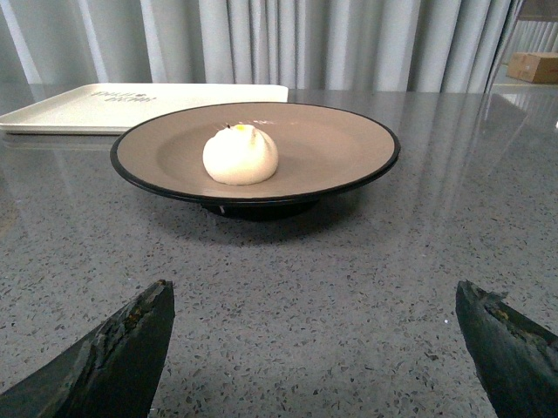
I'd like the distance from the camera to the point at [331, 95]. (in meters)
Depth: 0.652 m.
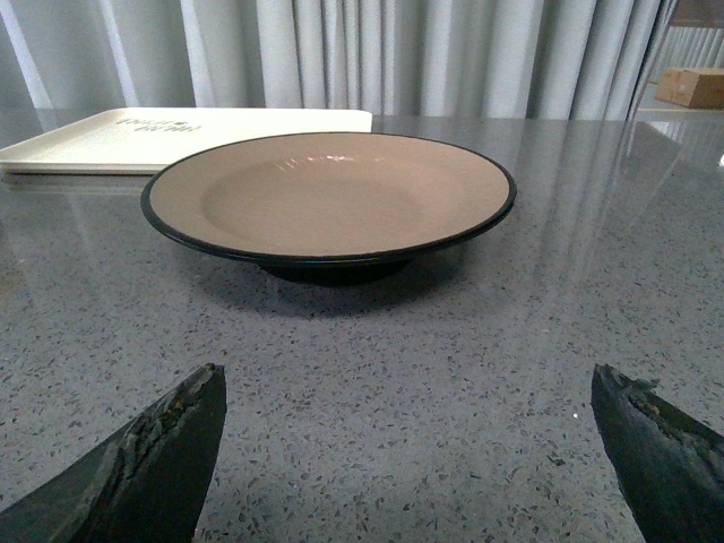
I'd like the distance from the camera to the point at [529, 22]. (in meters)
Depth: 0.616 m.
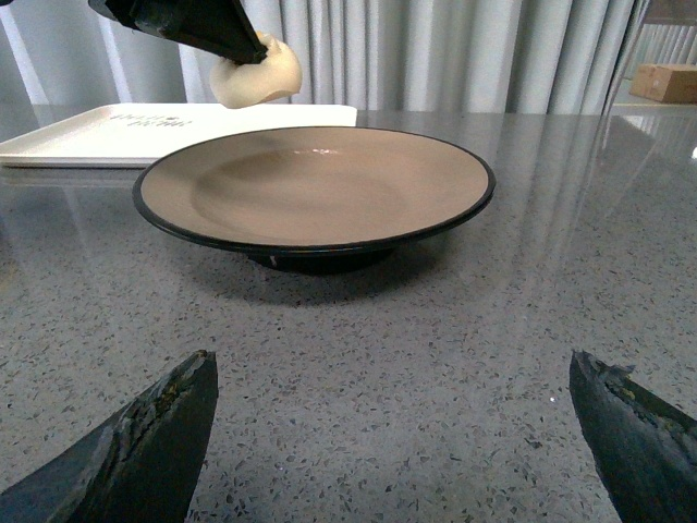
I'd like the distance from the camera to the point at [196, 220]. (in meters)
Depth: 0.240 m.
